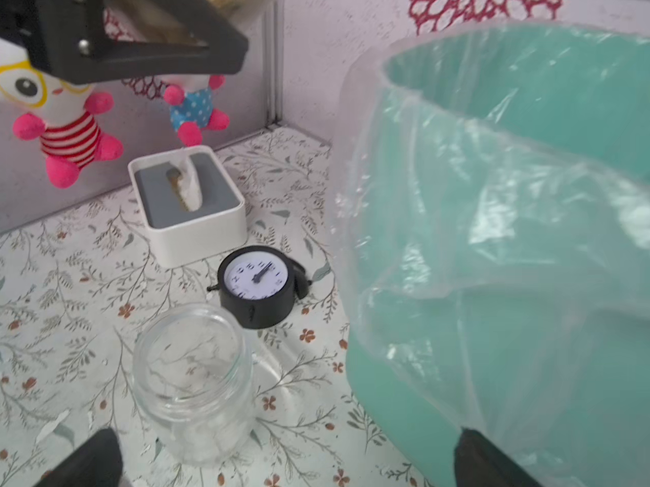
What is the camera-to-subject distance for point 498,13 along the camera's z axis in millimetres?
468

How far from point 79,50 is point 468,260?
0.566 ft

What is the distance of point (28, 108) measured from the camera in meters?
0.394

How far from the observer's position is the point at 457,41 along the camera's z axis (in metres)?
0.233

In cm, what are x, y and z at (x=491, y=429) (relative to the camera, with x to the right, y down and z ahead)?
(7.4, 7.8, 16.1)

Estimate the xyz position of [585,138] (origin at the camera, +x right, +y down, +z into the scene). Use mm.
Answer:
(189, -72, 278)

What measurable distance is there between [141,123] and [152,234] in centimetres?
31.5

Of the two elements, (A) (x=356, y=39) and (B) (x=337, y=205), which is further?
(A) (x=356, y=39)

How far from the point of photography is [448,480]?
0.250 meters

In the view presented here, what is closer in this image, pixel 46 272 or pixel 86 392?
pixel 86 392

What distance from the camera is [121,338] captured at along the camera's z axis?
344mm

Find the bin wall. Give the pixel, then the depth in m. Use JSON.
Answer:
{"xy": [599, 328], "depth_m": 0.119}

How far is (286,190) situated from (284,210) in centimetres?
5.1

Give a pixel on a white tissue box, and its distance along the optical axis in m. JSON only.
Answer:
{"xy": [186, 205], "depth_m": 0.433}

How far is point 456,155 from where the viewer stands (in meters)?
0.130

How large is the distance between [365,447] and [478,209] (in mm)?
242

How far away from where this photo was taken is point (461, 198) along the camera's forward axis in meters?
0.132

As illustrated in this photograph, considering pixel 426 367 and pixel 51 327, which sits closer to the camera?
pixel 426 367

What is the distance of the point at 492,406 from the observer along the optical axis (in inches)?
6.21
